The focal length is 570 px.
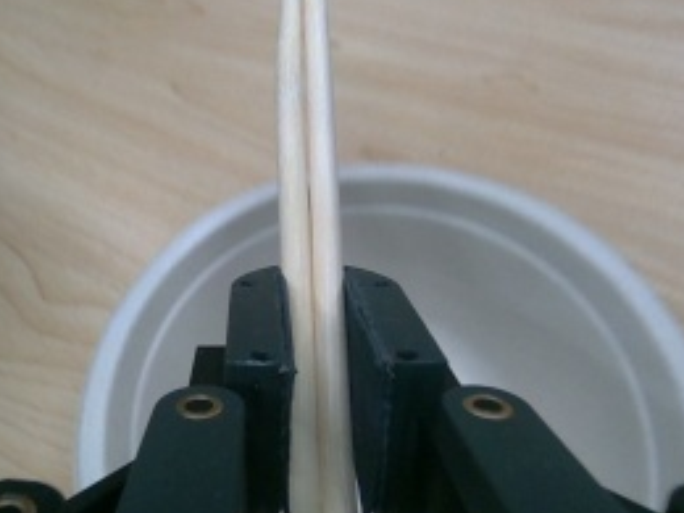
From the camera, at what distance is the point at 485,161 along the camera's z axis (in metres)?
0.227

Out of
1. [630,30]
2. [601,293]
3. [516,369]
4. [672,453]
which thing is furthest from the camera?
[630,30]

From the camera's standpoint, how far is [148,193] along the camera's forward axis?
0.719 ft

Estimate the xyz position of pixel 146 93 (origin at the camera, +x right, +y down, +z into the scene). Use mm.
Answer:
(-89, -74, 251)

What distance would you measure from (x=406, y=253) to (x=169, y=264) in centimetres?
6.8

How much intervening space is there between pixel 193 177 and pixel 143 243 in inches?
1.38

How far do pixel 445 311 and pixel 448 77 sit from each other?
0.119 meters

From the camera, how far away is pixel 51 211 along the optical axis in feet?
0.705

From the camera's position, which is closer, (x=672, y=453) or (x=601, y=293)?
(x=672, y=453)

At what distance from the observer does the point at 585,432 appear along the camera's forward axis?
145 millimetres

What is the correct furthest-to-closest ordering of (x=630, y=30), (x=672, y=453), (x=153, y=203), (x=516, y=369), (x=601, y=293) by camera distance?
(x=630, y=30), (x=153, y=203), (x=516, y=369), (x=601, y=293), (x=672, y=453)

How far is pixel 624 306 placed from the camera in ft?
0.455

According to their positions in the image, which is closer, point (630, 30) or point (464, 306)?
point (464, 306)

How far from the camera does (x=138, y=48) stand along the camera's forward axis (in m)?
0.268

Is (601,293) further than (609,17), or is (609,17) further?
(609,17)

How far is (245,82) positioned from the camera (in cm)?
25.3

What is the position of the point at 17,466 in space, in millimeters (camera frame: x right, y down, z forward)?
(-100, 65, 161)

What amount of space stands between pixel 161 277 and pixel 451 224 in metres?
0.079

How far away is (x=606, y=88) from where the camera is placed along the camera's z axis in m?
0.247

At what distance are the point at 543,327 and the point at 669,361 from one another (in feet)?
0.102

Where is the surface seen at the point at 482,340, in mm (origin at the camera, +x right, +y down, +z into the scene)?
(40, 25, 174)

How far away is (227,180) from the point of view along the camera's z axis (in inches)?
8.76
